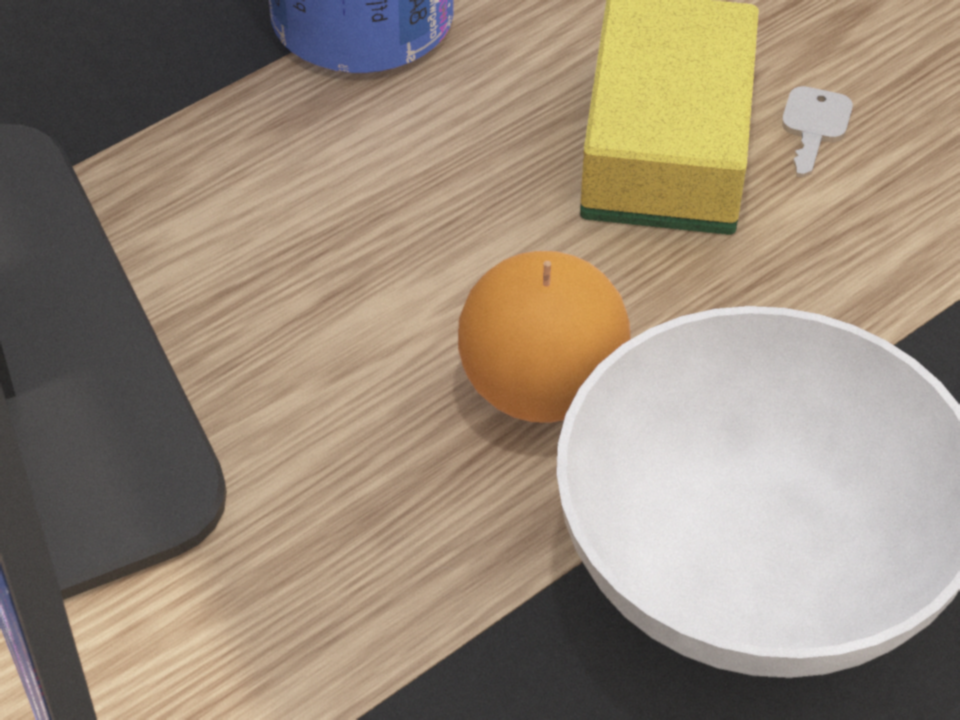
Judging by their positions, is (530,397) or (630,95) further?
(630,95)

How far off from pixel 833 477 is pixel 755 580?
0.05 meters

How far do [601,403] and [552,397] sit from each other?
18 millimetres

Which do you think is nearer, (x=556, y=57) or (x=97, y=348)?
(x=97, y=348)

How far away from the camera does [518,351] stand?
2.196 feet

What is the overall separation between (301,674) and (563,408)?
0.416ft

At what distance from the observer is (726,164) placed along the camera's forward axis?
0.74 m

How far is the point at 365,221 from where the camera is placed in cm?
77.0

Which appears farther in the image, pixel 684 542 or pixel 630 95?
pixel 630 95

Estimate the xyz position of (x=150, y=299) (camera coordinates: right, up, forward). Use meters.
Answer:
(-0.123, 0.023, 0.744)

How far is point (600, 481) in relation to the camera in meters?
0.67

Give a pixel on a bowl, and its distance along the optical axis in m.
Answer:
(766, 490), 0.685 m

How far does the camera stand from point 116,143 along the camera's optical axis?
2.614ft

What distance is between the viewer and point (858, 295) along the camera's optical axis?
0.75 meters

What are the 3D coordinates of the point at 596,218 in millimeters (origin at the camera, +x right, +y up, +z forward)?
(45, 54, 768)

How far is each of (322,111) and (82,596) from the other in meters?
0.24

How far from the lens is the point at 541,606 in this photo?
66.1cm

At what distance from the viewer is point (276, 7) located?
2.668 ft
